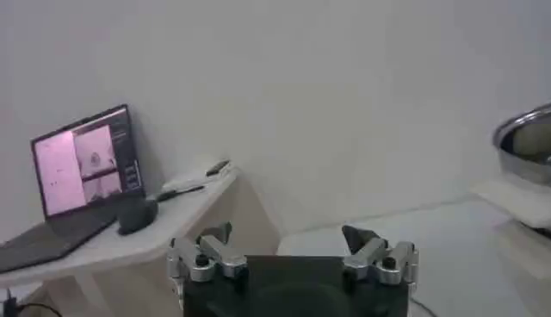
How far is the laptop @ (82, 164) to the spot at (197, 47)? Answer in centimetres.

About 46.9 centimetres

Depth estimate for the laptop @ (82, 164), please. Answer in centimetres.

About 79.2 centimetres

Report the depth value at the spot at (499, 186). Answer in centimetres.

About 28.6 centimetres

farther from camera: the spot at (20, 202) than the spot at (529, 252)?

Yes

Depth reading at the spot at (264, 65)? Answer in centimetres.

About 65.1 centimetres

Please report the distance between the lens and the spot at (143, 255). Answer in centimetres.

About 41.2 centimetres

